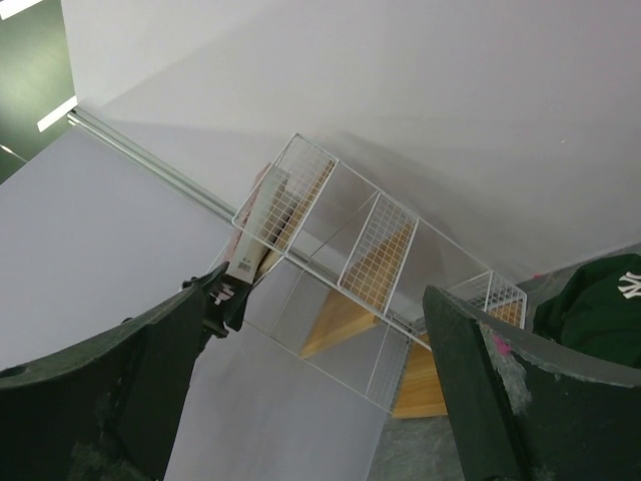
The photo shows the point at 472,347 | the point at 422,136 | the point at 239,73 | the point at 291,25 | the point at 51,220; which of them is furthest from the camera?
the point at 51,220

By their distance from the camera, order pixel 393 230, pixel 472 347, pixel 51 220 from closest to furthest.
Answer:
pixel 472 347, pixel 393 230, pixel 51 220

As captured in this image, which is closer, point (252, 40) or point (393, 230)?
point (252, 40)

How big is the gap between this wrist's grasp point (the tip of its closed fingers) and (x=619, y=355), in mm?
439

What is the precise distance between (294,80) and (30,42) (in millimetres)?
2383

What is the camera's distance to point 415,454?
693 millimetres

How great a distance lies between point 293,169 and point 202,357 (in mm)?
434

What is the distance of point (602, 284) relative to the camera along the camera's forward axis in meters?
0.456

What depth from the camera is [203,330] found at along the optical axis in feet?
1.806

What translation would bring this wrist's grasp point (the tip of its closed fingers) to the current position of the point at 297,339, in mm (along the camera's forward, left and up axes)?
(748, 46, -203)

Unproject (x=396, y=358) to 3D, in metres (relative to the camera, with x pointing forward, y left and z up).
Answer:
(0.910, -0.180, -0.272)

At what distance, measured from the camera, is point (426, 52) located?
1.540 ft

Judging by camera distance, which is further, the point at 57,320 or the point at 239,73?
the point at 57,320

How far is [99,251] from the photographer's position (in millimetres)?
805

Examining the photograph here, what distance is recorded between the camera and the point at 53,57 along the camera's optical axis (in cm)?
229.8

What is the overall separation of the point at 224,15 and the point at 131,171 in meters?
0.484

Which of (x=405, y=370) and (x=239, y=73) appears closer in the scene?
(x=239, y=73)

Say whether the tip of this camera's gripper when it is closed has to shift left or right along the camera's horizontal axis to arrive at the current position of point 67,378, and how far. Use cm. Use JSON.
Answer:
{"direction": "left", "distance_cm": 4.3}

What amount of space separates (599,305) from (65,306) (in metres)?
0.864

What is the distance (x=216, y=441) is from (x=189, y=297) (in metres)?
0.743

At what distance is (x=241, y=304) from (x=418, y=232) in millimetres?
355

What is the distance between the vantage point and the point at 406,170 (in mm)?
626

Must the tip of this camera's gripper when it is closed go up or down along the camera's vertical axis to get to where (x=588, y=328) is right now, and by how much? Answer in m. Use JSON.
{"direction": "down", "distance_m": 0.080}

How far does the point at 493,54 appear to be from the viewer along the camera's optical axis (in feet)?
1.440

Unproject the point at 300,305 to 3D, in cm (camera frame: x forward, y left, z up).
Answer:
(93.2, 4.2, -15.1)

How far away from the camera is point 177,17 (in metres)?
0.588

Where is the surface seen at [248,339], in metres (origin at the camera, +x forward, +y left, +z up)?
(0.858, 0.153, -0.214)
